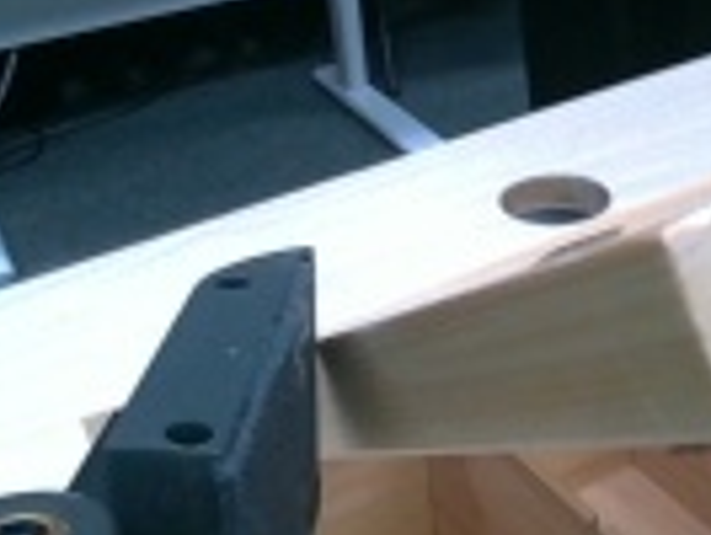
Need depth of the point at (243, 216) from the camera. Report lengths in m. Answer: Looks like 0.541 meters.
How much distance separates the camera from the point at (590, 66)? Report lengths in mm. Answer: Approximately 1741 millimeters.
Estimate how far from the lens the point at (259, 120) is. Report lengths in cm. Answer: About 226.6 centimeters.
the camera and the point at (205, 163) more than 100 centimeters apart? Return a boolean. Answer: true
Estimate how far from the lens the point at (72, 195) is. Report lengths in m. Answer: Approximately 2.058 meters.
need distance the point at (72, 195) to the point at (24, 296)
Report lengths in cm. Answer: Around 160.4 centimeters.
